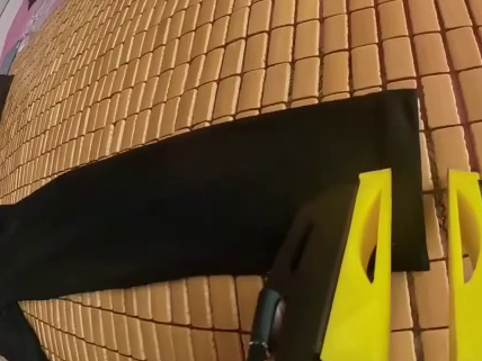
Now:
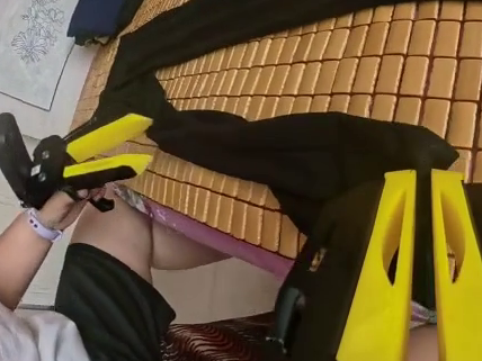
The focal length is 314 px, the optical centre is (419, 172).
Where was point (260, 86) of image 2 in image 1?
[109, 339]
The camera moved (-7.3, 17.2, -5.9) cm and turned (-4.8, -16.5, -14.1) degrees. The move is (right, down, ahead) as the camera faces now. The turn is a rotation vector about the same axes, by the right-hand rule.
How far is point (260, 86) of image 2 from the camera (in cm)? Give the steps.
Match in image 1: (109, 339)
Lens distortion: too large to triangulate
Estimated depth ≈ 33.5 cm
